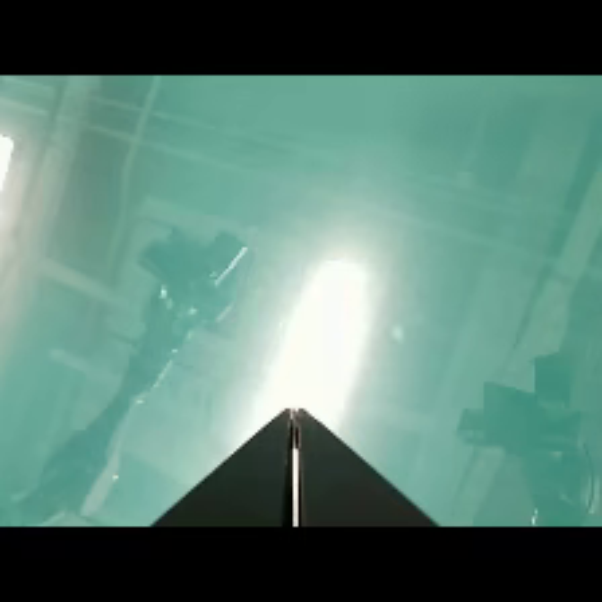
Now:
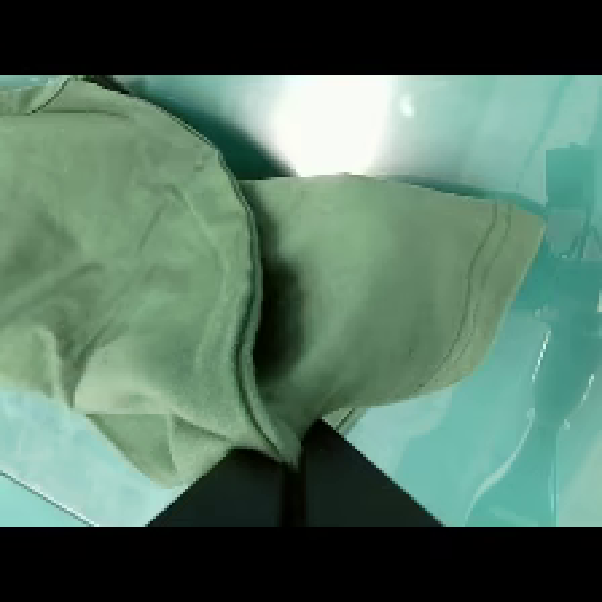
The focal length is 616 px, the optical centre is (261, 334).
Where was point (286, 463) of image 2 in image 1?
on the gripper
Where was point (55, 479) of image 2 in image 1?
out of view
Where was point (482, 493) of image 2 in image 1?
out of view
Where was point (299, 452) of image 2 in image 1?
on the gripper
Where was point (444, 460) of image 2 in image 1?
out of view
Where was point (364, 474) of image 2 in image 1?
on the gripper
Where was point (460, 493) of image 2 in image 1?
out of view
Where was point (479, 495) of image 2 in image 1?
out of view
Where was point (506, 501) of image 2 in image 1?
out of view
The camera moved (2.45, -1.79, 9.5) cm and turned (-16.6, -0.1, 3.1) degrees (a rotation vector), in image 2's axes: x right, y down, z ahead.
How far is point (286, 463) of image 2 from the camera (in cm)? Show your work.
Same point in image 1: it moves with the camera, so can't triangulate
Depth ~ 13.5 cm
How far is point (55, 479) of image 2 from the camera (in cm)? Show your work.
Same point in image 1: out of view, so can't triangulate
Depth ~ 48.3 cm
